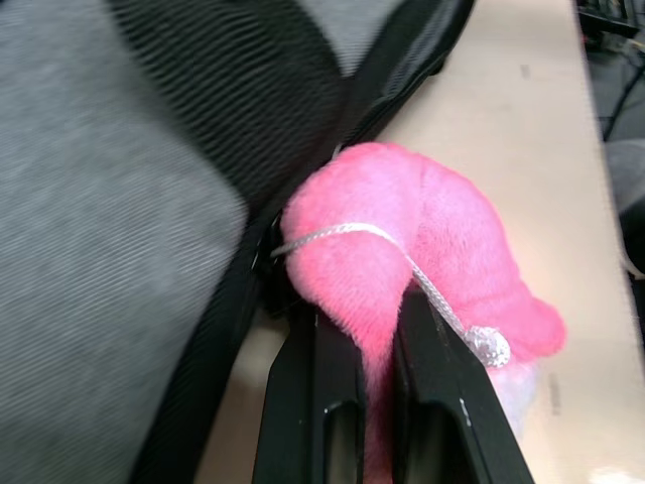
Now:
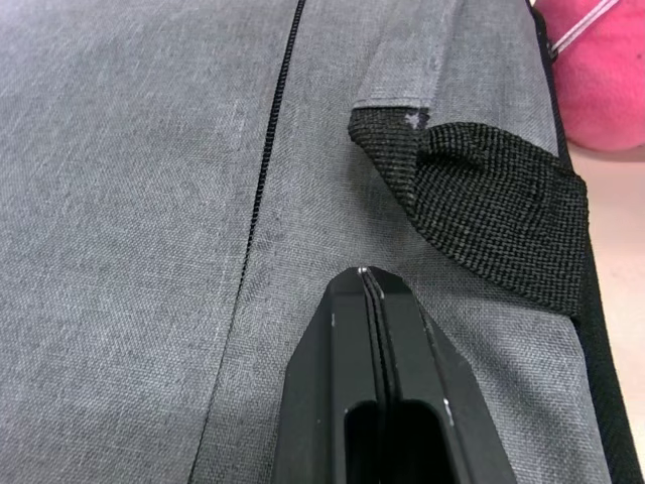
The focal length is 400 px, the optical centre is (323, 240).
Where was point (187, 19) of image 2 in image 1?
out of view
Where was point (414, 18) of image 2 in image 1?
out of view
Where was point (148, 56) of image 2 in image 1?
out of view
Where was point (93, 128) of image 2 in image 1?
out of view
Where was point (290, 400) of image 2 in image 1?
on the gripper
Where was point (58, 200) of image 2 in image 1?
out of view
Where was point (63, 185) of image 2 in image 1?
out of view
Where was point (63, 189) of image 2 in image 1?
out of view
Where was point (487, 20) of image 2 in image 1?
out of view
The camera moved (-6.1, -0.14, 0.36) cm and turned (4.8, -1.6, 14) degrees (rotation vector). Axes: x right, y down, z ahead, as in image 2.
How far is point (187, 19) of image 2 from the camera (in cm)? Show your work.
Match in image 1: out of view, so can't triangulate
Estimated depth ≈ 13.6 cm
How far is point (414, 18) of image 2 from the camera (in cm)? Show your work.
Match in image 1: out of view, so can't triangulate
Estimated depth ≈ 11.6 cm
